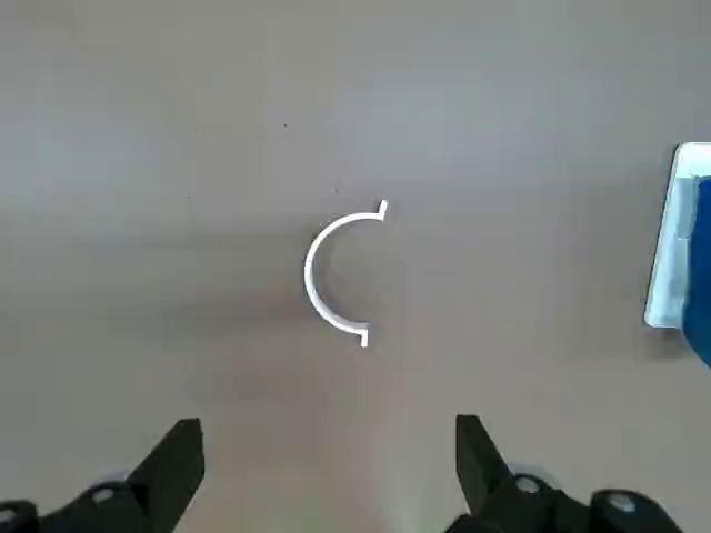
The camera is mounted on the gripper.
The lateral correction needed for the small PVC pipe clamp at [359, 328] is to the right.
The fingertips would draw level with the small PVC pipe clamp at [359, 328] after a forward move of 41.8 cm.
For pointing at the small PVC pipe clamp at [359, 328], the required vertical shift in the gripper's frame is down.
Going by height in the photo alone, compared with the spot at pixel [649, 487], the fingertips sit higher.
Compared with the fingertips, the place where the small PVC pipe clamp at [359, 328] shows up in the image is higher.
